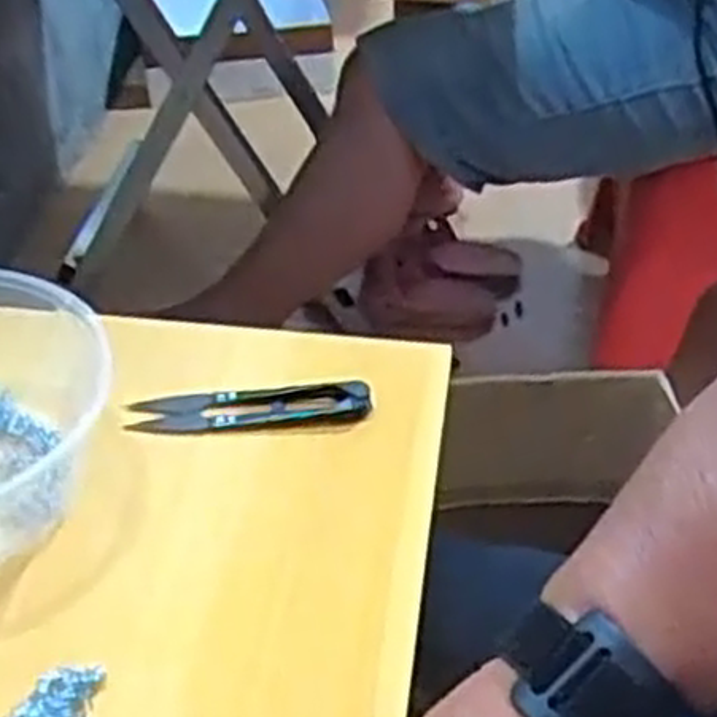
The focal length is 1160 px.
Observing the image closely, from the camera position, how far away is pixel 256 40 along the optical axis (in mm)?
1726

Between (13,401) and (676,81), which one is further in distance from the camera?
(676,81)

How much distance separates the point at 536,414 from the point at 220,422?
0.487 meters

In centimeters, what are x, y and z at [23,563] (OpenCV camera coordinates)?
(-12.6, 7.8, 44.0)

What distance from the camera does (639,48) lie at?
1.026 meters

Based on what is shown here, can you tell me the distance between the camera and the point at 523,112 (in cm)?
106.3

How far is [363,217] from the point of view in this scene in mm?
1206

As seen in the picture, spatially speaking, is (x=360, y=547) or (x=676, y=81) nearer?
(x=360, y=547)

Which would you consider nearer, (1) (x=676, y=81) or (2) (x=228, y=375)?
(2) (x=228, y=375)

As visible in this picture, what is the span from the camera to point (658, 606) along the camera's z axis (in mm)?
320

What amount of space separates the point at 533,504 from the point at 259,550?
0.591m

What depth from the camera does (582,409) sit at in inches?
36.92

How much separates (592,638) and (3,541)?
237mm

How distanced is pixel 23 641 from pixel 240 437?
0.422 feet

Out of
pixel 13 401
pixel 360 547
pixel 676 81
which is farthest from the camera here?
pixel 676 81

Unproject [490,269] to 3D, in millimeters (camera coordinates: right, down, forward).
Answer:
(164, -108, 1439)

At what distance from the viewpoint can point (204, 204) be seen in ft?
5.106

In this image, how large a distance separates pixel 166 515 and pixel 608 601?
0.204 m

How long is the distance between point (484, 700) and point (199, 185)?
4.219 ft

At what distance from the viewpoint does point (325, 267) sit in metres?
1.240

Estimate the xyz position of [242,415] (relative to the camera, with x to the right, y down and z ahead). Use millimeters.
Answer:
(-50, 25, 503)

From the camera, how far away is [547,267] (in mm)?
1454

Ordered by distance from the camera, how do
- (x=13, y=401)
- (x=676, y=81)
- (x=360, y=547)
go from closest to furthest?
(x=360, y=547) → (x=13, y=401) → (x=676, y=81)
